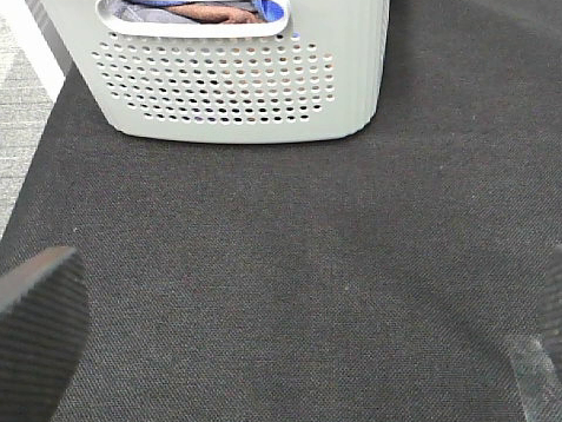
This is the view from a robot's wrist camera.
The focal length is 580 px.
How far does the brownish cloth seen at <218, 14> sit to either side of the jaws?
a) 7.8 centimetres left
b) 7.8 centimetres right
a)
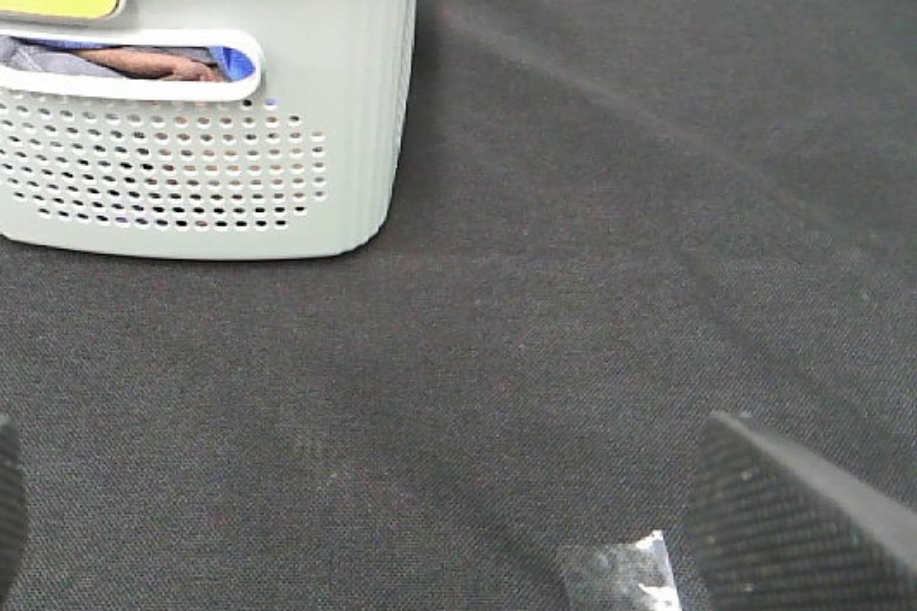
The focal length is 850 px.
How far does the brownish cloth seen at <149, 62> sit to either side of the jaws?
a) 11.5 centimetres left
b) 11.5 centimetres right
a)
